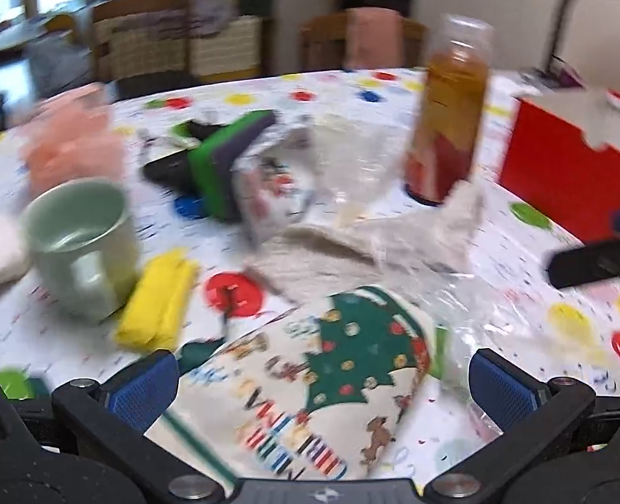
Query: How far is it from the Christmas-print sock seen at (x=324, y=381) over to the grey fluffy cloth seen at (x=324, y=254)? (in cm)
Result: Approx. 15.2 centimeters.
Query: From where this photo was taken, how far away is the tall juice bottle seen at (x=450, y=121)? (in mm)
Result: Approx. 402 millimeters.
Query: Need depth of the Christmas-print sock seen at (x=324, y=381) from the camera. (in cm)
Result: Approx. 23.0 centimeters.
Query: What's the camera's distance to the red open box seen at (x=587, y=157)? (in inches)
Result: Approx. 15.2 inches.
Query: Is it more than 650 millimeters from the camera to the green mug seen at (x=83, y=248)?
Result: No.
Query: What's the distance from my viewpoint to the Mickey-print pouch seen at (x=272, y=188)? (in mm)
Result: Approx. 391 millimeters.
